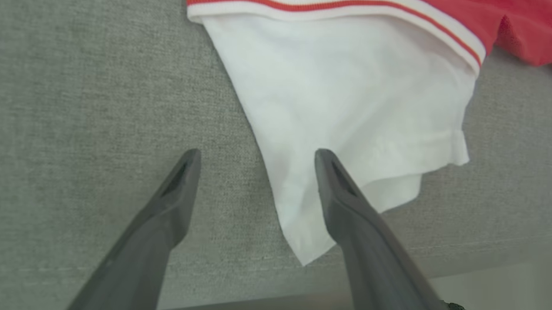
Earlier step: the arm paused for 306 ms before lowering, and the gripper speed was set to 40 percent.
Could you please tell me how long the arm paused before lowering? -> The arm paused for 306 ms before lowering.
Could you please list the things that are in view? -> A red and white piece of fabric, a grey textured surface and two dark gripper fingers are in view.
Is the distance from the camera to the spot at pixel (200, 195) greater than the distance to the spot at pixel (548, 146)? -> no
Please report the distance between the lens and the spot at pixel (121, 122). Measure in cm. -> 9.8 centimeters
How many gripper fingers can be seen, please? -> Two gripper fingers
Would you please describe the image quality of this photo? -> The photo is slightly hazy and soft, with the gripper fingers looking blurred.
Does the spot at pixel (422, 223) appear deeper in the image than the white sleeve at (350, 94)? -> yes
